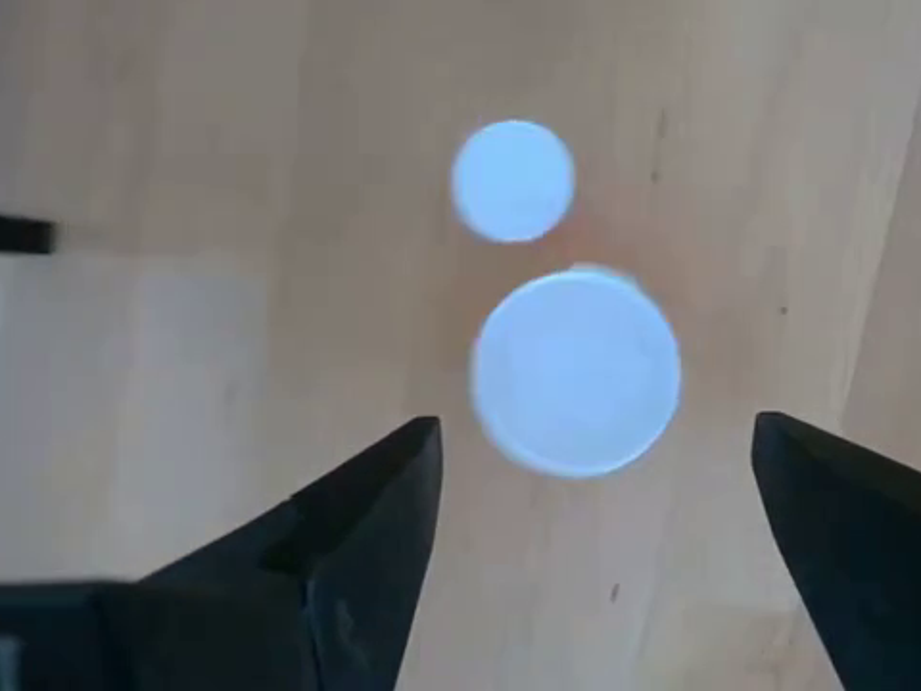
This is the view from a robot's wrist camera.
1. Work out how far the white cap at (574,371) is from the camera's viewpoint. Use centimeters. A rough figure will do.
~14 cm
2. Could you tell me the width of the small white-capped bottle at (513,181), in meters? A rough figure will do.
~0.03 m
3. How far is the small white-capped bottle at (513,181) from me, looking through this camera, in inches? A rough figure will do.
~5 in
